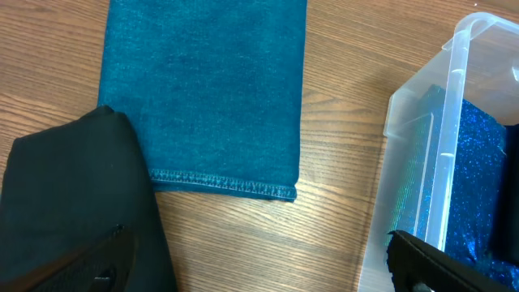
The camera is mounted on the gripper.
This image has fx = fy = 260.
**Question:** In the image, to move the blue cloth located at (203, 72) to the black cloth located at (78, 191), is the direction down or up?
Options: up | down
**Answer:** down

**Question:** Answer right or left: where is the blue cloth located at (203, 72) relative to the black cloth located at (78, 191) in the photo?
Options: right | left
**Answer:** right

**Question:** Would the fingertips stop short of the black cloth located at (78, 191) with the gripper advancing 25 centimetres?
Options: Yes | No
**Answer:** No

